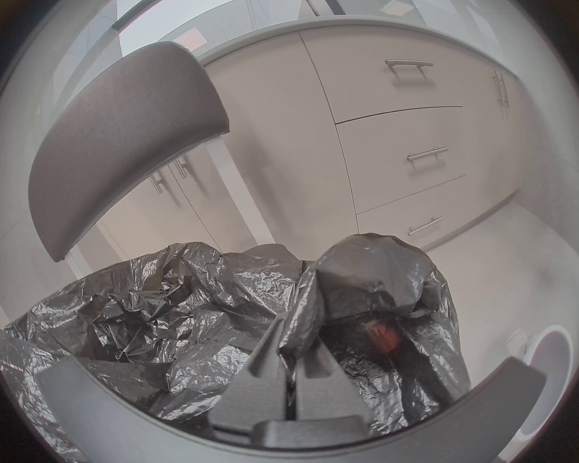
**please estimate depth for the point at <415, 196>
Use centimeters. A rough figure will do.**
38 centimeters

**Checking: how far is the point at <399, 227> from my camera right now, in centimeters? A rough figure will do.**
43 centimeters

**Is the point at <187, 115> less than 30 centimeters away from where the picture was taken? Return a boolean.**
true

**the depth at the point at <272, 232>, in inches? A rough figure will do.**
16 inches

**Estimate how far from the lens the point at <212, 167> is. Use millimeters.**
316 millimeters

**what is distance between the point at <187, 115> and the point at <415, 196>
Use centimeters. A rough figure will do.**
54 centimeters

